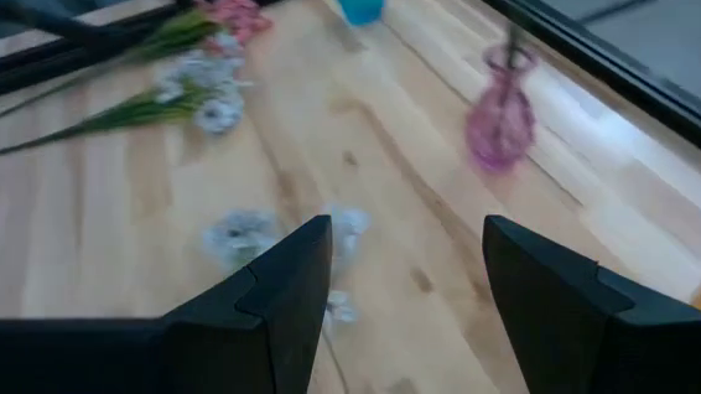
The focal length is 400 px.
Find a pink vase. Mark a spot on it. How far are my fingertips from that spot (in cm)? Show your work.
Where the fingertips would meet: at (417, 235), depth ≈ 10.9 cm
Pink vase: at (500, 120), depth ≈ 32.1 cm
Ahead = object depth - fingertip depth = 32.1 - 10.9 = 21.2 cm
Right of the fingertips ≈ 8.7 cm
Down from the fingertips ≈ -5.5 cm
Total distance = √(ahead² + right² + down²) = √(21.2² + 8.7² + (-5.5)²) = 23.6 cm
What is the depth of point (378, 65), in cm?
49.0
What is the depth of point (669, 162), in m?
0.348
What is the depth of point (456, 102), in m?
0.430
